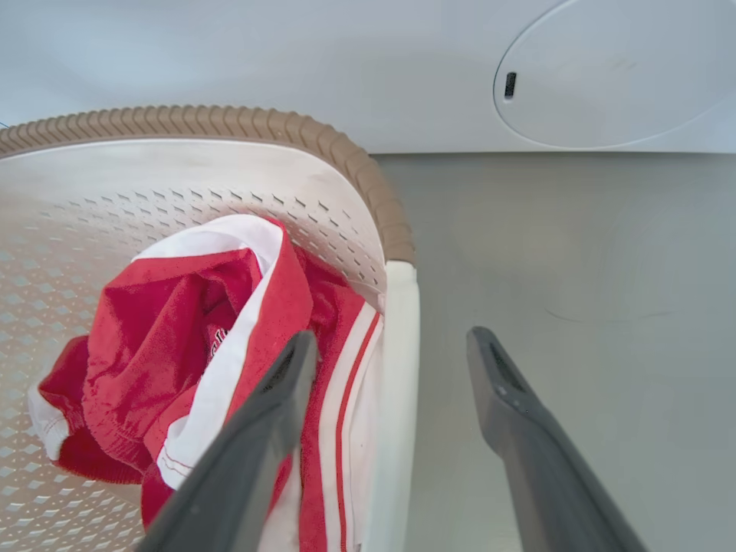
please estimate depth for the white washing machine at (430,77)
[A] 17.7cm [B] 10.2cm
A
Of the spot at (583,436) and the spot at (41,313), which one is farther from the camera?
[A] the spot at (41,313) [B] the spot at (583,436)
A
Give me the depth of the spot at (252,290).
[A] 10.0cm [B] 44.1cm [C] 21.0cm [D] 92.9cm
C
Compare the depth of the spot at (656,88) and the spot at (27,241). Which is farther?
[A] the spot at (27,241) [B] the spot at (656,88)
A
